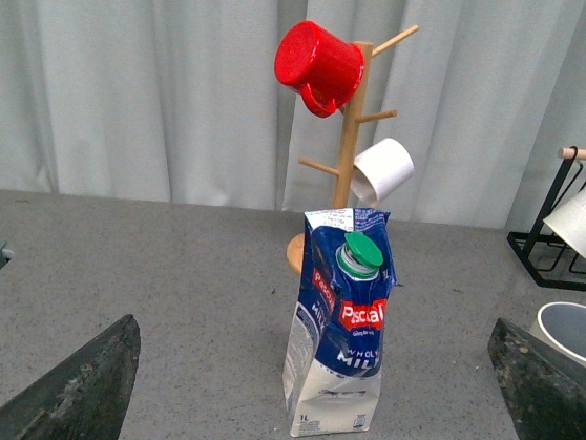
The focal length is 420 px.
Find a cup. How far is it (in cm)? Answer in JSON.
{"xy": [320, 66], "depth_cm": 41.4}
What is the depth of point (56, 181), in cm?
75.3
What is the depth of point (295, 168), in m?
0.695
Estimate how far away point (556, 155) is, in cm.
67.4
